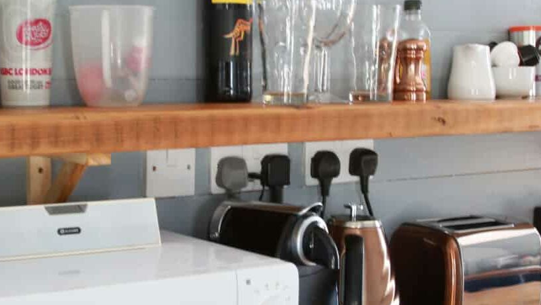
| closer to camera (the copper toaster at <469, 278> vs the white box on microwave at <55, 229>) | The white box on microwave. |
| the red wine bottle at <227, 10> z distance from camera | 2.06 metres. |
